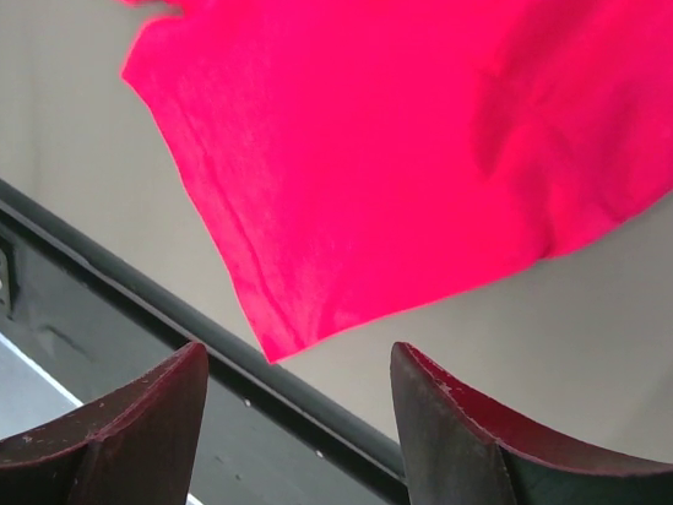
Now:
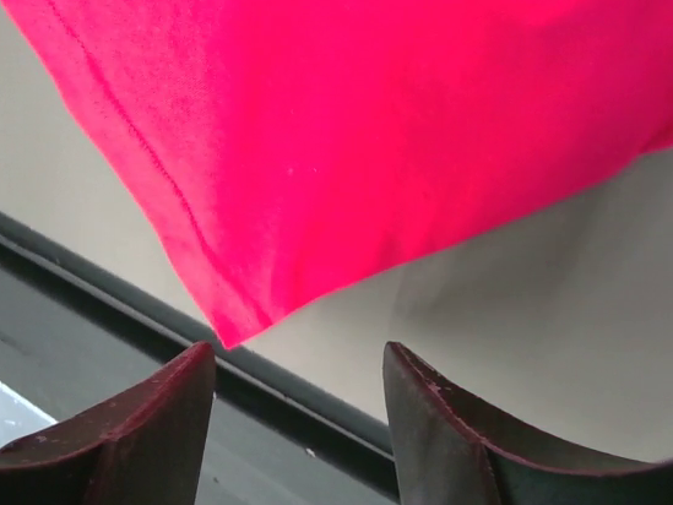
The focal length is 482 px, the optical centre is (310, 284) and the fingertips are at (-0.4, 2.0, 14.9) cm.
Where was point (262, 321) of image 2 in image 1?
[298, 345]
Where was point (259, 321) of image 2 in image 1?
[296, 345]
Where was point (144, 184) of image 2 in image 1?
[227, 242]
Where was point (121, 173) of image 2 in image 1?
[213, 233]
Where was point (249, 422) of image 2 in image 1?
[273, 427]
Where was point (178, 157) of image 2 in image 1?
[256, 227]
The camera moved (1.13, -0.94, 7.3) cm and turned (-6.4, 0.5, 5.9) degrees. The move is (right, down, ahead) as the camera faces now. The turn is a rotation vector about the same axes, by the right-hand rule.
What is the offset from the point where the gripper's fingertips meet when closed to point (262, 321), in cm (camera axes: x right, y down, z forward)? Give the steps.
In image 1: (298, 345)
Lens distortion: small
Without the rotation = (298, 345) rotated by (6.4, -0.5, -5.9) degrees = (297, 292)
Parallax in x = 297 − 262 = 35 px
Pixels from centre = 297 − 310 = -13 px
Depth = (focal length × move right − pixels from centre × move ahead) ÷ parallax = (482 × 1.13 − (-13) × 7.3) ÷ 35 = (544.66 − (-94.9)) ÷ 35 = 639.56 ÷ 35 = 18.3 cm
Right of the camera = (x − centre x) × depth ÷ focal length = (262 − 310) × 18.3 ÷ 482 = -1.8 cm
Down from the camera = (y − centre y) × depth ÷ focal length = (321 − 284) × 18.3 ÷ 482 = 1.4 cm
Offset = (right, down, depth) − fingertips = (-1.8, 1.4, 18.3) − (-0.4, 2.0, 14.9) = (-1.4, -0.6, 3.4) cm
Is that point where the fingertips would close? no
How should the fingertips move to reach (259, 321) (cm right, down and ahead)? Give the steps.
In image 1: (296, 345)
Lens distortion: small
Without the rotation = (296, 345) rotated by (6.4, -0.5, -5.9) degrees = (295, 292)
Parallax in x = 295 − 259 = 36 px
Pixels from centre = 295 − 310 = -15 px
Depth = (focal length × move right − pixels from centre × move ahead) ÷ parallax = (482 × 1.13 − (-15) × 7.3) ÷ 36 = (544.66 − (-109.5)) ÷ 36 = 654.16 ÷ 36 = 18.2 cm
Right of the camera = (x − centre x) × depth ÷ focal length = (259 − 310) × 18.2 ÷ 482 = -1.9 cm
Down from the camera = (y − centre y) × depth ÷ focal length = (321 − 284) × 18.2 ÷ 482 = 1.4 cm
Offset = (right, down, depth) − fingertips = (-1.9, 1.4, 18.2) − (-0.4, 2.0, 14.9) = (-1.5, -0.6, 3.3) cm
Is that point where the fingertips would close? no
